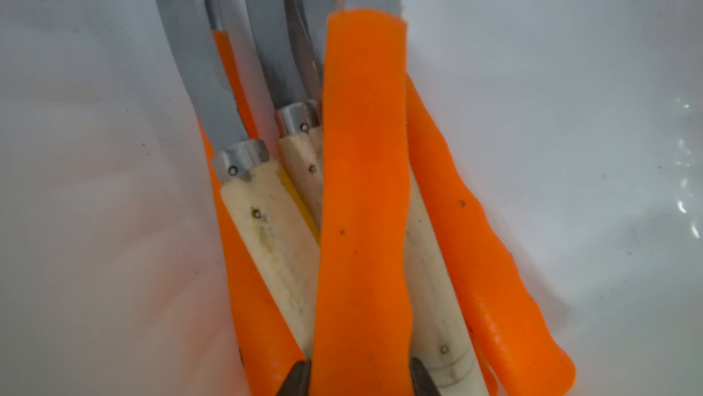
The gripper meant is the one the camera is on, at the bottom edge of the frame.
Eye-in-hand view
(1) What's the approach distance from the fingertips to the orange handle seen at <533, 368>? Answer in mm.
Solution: around 21 mm
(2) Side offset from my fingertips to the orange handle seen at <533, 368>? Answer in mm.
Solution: right: 73 mm
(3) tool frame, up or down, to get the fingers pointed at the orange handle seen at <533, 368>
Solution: down
